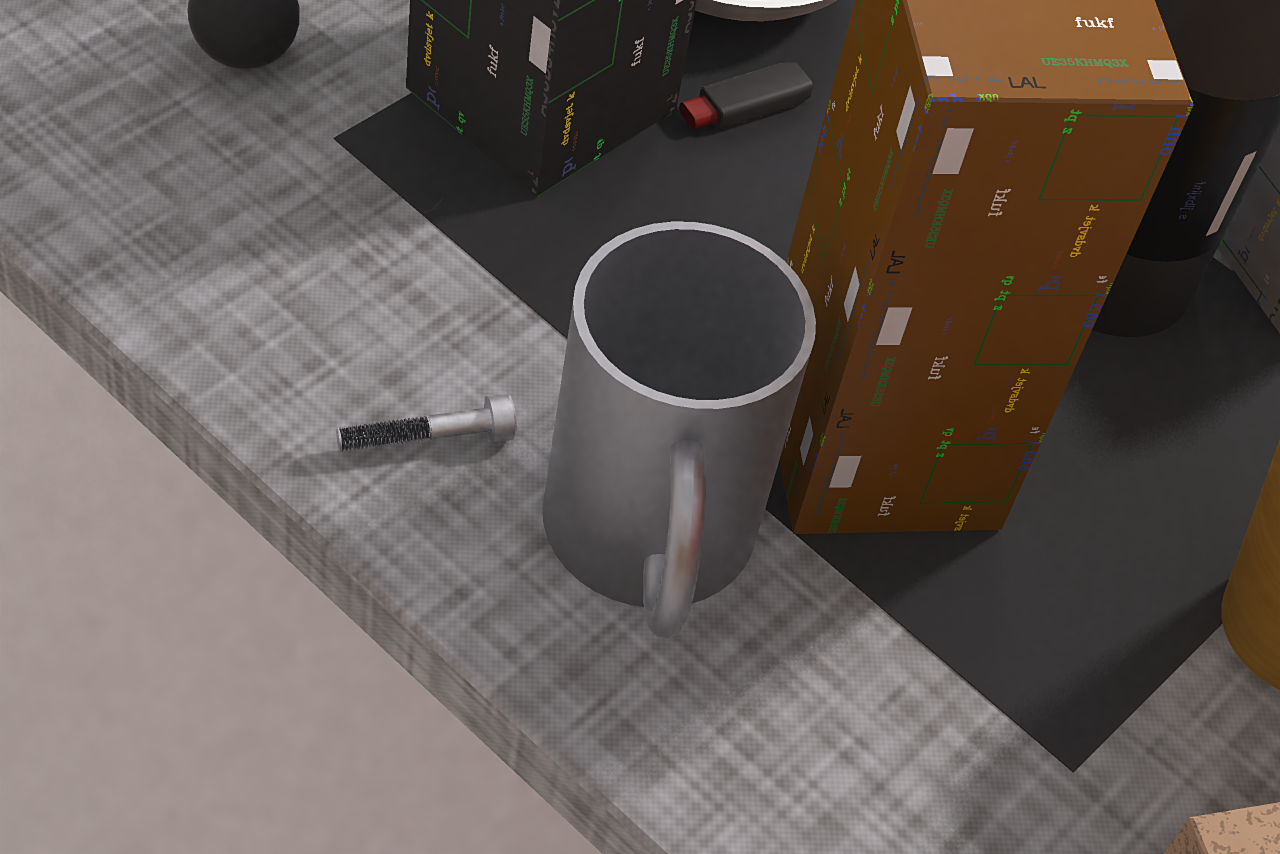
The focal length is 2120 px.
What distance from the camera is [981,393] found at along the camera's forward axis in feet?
2.058

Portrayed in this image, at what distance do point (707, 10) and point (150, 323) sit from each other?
0.800ft

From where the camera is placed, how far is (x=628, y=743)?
625mm

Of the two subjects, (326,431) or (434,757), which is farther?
(434,757)

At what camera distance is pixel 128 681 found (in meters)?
1.640

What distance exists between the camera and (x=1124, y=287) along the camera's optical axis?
0.728 metres

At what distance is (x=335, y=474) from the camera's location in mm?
671

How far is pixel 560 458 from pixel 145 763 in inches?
41.66

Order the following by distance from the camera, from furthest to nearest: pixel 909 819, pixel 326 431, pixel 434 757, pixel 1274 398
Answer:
pixel 434 757, pixel 1274 398, pixel 326 431, pixel 909 819

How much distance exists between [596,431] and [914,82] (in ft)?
0.445

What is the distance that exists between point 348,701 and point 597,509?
1.067 metres

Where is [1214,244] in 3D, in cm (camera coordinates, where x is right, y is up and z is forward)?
(19.5, 6.2, 72.1)

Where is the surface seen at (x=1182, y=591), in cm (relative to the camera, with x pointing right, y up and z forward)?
(17.5, -5.3, 68.3)

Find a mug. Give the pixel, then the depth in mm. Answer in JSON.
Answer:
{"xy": [657, 445], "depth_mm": 590}

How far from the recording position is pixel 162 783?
159.1cm

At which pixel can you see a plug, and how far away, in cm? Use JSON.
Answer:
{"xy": [748, 96], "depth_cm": 78.4}

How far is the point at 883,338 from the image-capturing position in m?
0.601

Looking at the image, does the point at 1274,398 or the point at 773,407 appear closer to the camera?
the point at 773,407

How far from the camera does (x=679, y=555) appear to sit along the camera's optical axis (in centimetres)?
57.6
